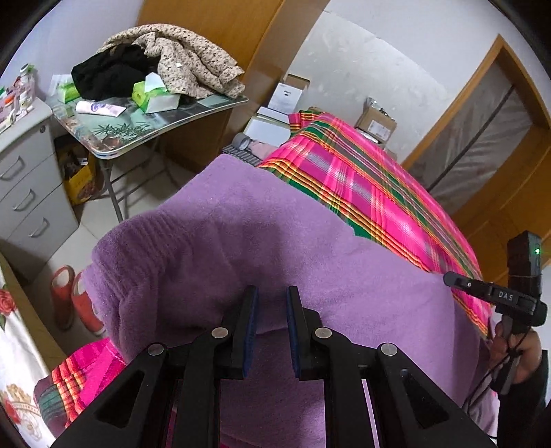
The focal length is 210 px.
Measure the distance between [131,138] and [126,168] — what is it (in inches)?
30.52

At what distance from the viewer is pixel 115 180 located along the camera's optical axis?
0.830m

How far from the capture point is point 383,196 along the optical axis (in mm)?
317

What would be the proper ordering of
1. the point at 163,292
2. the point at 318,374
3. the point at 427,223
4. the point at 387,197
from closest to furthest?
the point at 318,374 → the point at 163,292 → the point at 387,197 → the point at 427,223

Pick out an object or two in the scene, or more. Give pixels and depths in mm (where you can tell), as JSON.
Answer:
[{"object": "red slippers", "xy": [74, 299]}, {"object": "purple sweater", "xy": [282, 241], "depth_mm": 137}, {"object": "pink plaid bedspread", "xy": [372, 179], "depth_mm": 337}]

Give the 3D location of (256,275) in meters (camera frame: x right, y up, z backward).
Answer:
(-0.011, -0.022, -0.122)

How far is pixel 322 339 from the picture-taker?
0.074 m

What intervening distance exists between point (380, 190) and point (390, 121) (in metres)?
0.987

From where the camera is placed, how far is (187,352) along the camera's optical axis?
6.6cm

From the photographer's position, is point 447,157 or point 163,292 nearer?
point 163,292

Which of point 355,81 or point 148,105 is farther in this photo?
point 355,81

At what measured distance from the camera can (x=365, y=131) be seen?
1.038m

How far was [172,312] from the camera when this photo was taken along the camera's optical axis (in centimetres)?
9.4

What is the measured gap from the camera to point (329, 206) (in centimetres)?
22.6

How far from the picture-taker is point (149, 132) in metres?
0.362

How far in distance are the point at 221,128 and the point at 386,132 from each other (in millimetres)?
906

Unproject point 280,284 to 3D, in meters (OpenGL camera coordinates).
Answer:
(0.004, -0.028, -0.125)

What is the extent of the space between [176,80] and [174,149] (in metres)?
0.751
